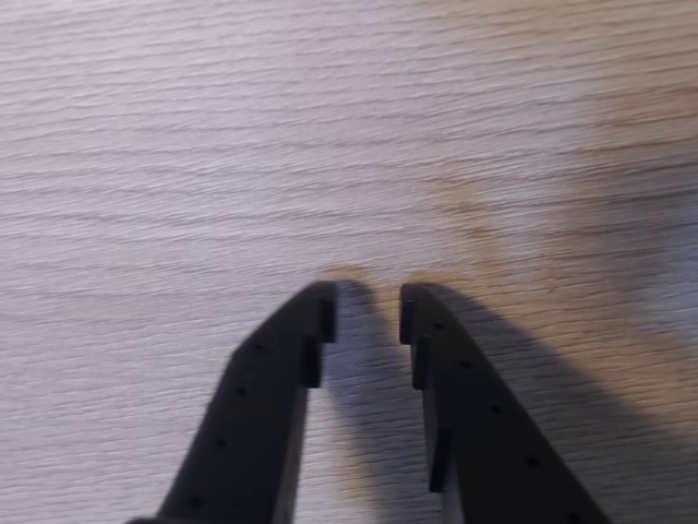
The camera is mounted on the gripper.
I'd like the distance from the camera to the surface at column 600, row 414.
120 millimetres

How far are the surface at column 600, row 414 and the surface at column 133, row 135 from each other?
175 millimetres

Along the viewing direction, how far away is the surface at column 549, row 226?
117 millimetres

